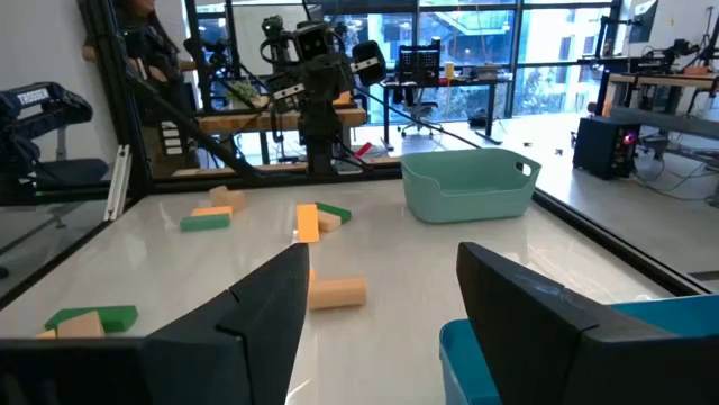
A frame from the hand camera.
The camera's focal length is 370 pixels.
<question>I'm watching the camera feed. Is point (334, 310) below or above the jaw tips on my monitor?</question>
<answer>In the image, point (334, 310) is below the jaw tips.</answer>
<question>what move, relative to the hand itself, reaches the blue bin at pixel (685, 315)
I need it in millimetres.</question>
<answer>Go 231 millimeters to the right, 118 millimeters down and 123 millimeters forward.</answer>
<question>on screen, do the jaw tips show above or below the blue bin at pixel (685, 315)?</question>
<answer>The jaw tips appear above the blue bin at pixel (685, 315) in the photo.</answer>
